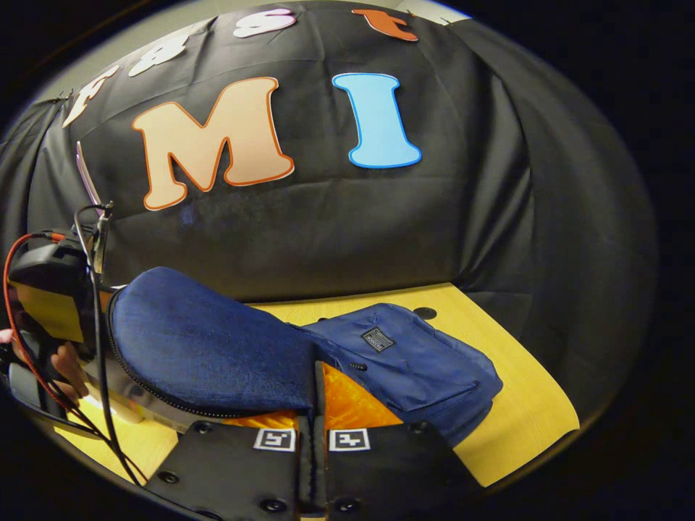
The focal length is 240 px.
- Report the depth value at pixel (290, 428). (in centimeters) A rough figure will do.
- Looks like 7 cm.
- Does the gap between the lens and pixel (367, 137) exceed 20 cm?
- yes
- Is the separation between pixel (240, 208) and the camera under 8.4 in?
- no
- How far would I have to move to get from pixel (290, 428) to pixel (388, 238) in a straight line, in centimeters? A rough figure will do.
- Somewhere around 52 cm.
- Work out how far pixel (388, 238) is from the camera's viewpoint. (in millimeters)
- 558 mm.
